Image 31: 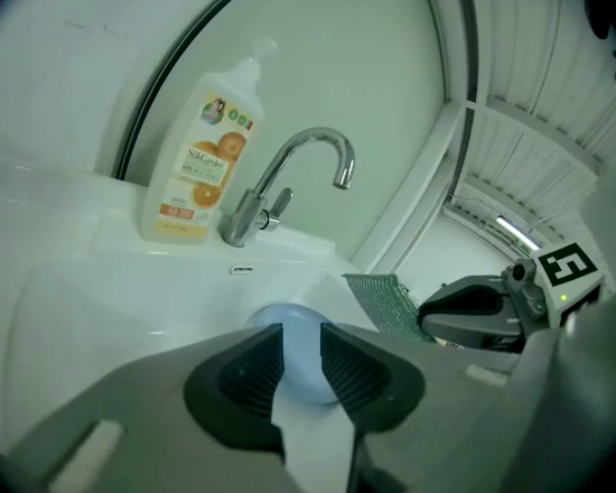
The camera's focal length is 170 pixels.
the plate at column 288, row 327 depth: 36.5 centimeters
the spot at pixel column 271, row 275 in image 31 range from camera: 36.5 centimeters
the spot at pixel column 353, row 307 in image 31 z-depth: 45.0 centimeters
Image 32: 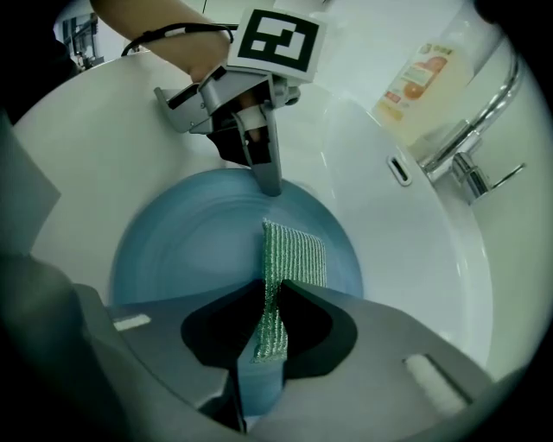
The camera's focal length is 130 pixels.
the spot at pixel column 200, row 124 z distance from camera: 10.1 centimeters
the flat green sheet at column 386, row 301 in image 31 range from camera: 16.6 centimeters
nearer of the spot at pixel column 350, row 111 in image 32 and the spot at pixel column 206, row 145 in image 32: the spot at pixel column 206, row 145 in image 32
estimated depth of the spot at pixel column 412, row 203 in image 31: 122.5 centimeters
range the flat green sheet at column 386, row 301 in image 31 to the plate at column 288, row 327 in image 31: 26.8 centimeters
